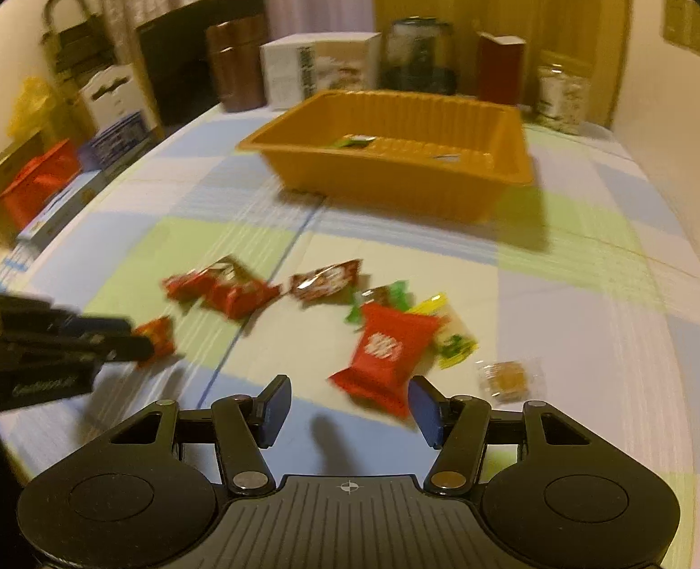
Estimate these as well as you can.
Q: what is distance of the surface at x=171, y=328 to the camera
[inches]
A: About 9.0 inches from the camera.
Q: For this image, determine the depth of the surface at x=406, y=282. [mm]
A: About 245 millimeters.
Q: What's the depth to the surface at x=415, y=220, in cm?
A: About 29.6 centimeters.
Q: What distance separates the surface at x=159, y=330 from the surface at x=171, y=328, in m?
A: That's roughly 0.019 meters.
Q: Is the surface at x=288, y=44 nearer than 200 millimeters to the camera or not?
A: No
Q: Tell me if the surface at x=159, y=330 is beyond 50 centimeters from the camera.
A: No
